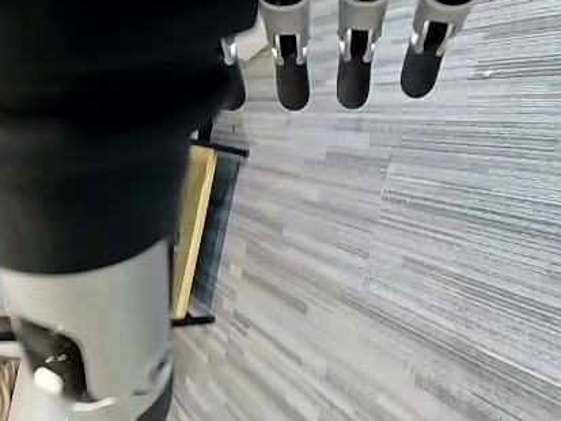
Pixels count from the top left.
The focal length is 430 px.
So how far away from us is the spot at (x=272, y=23) in this picture? A rough figure will do. Answer in a sentence.
Answer:
It's about 125 mm away.
Of the spot at (x=467, y=243) and the spot at (x=22, y=75), which one is farther from the camera? Answer in a sentence.
Answer:
The spot at (x=467, y=243) lies farther out.
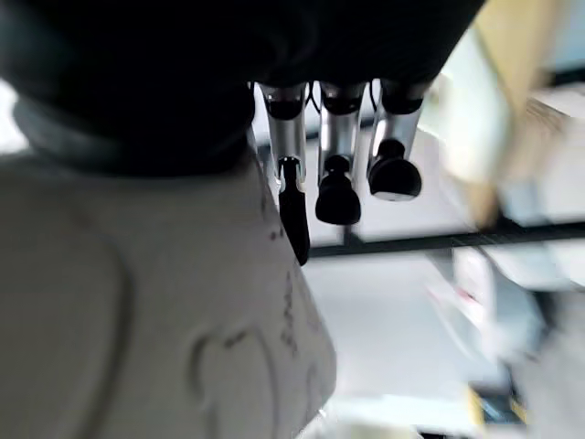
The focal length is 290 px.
So how far away from us is the spot at (x=385, y=112) in this picture? A rough figure will do. Answer in a sentence.
Answer:
It's about 115 mm away.
Of the spot at (x=175, y=275) and the spot at (x=450, y=61), which one is farther from the camera? Answer in a sentence.
Answer:
The spot at (x=450, y=61) lies farther out.
